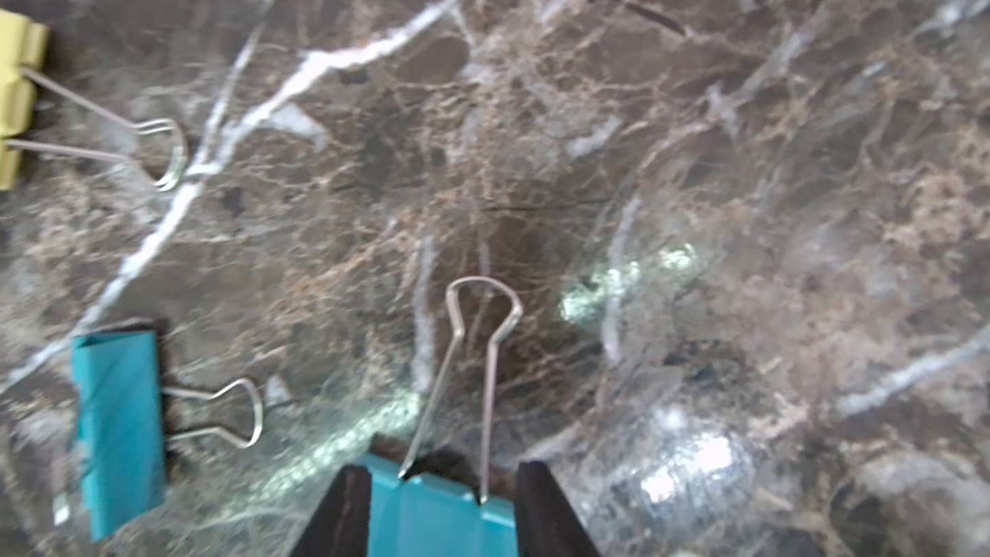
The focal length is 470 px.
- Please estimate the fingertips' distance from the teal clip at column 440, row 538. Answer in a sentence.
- The teal clip at column 440, row 538 sits 38 millimetres from the gripper's fingertips.
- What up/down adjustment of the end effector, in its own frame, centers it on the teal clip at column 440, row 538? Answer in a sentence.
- The up/down move of the end effector in its own frame that lines it up with the teal clip at column 440, row 538 is 36 millimetres down.
